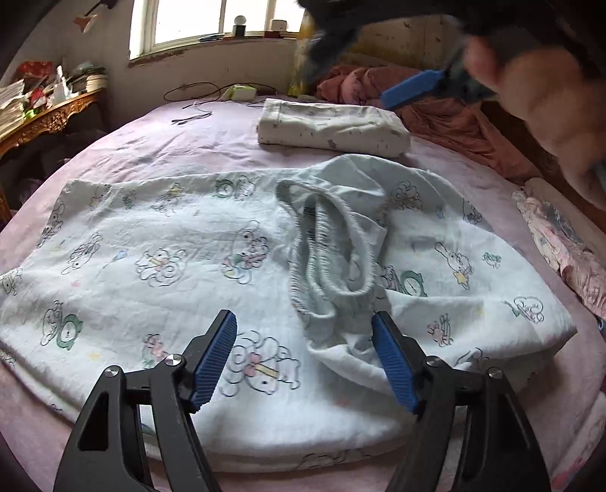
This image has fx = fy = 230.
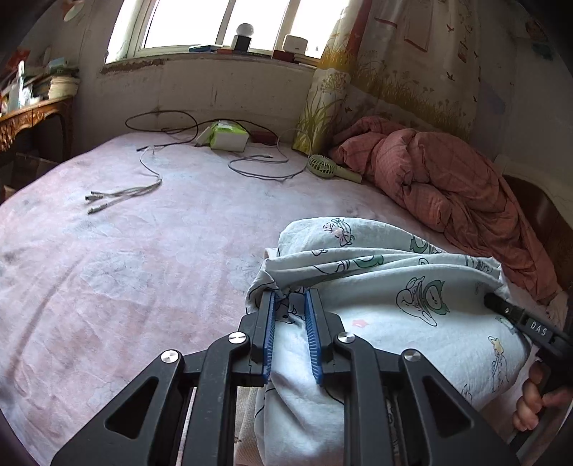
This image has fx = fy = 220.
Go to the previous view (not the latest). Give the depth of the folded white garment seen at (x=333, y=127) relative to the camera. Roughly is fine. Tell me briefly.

Close to 16 in.

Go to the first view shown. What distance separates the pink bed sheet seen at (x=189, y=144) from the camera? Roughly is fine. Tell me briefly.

The depth is 15 in.

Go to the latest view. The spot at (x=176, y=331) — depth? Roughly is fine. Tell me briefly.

Looks like 6 in.

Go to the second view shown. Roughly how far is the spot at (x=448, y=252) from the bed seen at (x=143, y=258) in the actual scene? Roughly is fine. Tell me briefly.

Estimated: 23 in.

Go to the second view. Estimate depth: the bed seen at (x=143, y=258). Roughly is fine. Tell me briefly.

I'd say 8 in.

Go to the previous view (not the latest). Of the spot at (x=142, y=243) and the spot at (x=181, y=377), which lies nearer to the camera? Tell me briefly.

Looks like the spot at (x=181, y=377).

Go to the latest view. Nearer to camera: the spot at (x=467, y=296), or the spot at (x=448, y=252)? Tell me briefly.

I'd say the spot at (x=467, y=296).

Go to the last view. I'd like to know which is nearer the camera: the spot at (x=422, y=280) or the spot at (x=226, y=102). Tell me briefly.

The spot at (x=422, y=280), it seems.

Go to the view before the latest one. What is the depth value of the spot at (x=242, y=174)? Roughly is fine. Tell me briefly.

10 in, roughly.

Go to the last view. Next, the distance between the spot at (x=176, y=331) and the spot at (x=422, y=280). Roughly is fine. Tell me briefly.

It's about 7 in.

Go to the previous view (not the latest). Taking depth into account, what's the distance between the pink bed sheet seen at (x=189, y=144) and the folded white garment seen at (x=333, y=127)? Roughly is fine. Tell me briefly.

It's about 11 in.

